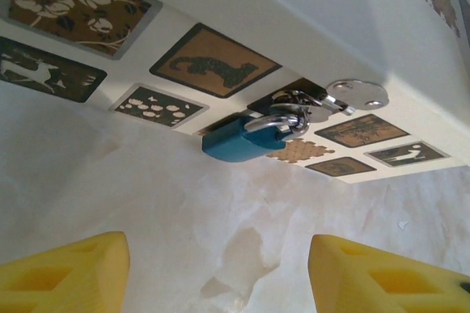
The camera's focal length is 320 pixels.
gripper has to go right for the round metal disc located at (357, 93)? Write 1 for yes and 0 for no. 1
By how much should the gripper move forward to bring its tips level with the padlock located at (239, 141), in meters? 0.037 meters
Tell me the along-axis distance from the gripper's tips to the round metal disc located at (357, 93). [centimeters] 1.7 centimeters
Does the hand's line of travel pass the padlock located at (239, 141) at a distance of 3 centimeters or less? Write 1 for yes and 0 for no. 1
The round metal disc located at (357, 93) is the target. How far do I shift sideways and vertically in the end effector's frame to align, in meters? right: 0.039 meters / up: 0.043 meters
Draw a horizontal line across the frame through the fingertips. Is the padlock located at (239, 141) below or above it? above
